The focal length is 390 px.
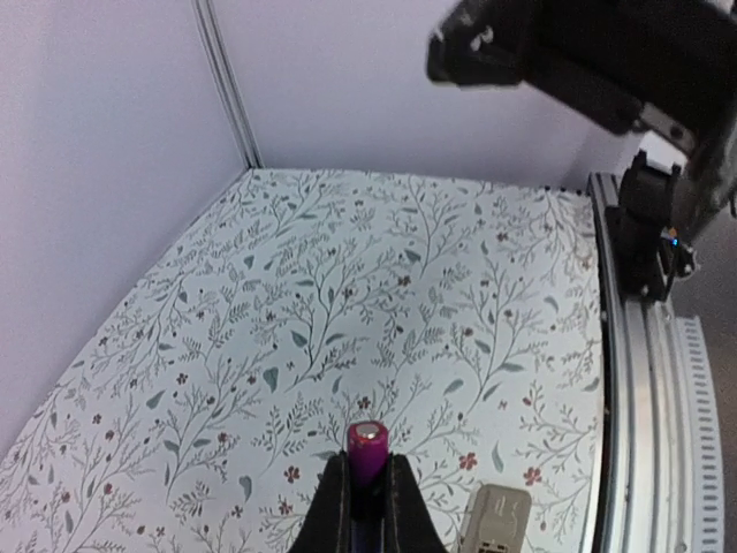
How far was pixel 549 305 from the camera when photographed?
17.42 inches

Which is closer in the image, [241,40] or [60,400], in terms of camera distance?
[60,400]

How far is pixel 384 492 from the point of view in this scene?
8.6 centimetres

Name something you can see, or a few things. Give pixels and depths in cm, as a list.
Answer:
- magenta-tipped battery (369, 442): 8.6 cm

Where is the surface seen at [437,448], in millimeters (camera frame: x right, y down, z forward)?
(68, 168, 345)

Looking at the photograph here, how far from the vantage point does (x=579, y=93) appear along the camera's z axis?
0.130 metres

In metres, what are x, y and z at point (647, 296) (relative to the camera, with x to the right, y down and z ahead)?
(0.360, 0.032, 0.413)

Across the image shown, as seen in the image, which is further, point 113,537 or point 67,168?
point 67,168

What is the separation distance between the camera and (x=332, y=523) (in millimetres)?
63

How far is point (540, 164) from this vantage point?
2.170 feet

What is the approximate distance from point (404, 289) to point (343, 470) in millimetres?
425

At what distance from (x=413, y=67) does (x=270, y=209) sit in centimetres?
36.4

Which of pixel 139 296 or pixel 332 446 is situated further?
pixel 139 296

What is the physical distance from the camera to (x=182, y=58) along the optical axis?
0.636 m

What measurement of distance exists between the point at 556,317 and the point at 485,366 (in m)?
0.114

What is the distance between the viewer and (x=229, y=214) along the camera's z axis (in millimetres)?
713

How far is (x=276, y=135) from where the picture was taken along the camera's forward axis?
32.50 inches

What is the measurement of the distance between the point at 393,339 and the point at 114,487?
1.243 ft
